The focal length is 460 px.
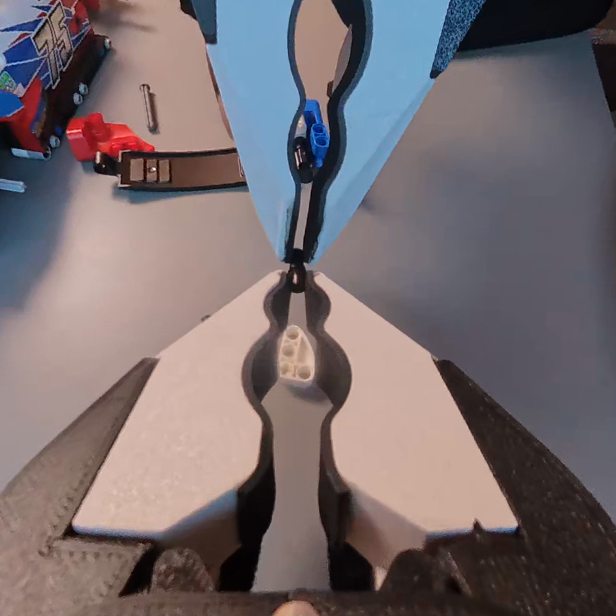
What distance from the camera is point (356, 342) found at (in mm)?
101

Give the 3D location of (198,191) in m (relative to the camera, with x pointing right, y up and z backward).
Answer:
(-0.056, 0.059, -0.230)

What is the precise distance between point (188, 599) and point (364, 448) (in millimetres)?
35

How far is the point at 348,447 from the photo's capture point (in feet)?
0.250

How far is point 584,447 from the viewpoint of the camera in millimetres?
184

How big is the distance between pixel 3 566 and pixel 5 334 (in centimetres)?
16.0

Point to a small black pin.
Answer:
(295, 267)

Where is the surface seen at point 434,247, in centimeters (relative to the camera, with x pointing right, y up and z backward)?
(6.0, 2.9, -22.4)

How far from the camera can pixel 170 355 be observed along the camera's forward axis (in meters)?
0.096

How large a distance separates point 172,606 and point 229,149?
0.222 meters

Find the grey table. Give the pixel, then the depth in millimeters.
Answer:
[108, 363], 186 millimeters

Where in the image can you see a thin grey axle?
(150, 106)

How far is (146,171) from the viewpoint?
0.227m

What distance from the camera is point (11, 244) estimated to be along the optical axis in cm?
20.8

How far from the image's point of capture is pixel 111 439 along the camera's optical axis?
0.076 metres

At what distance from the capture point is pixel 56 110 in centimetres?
23.8

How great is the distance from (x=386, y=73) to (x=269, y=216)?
5.1 cm
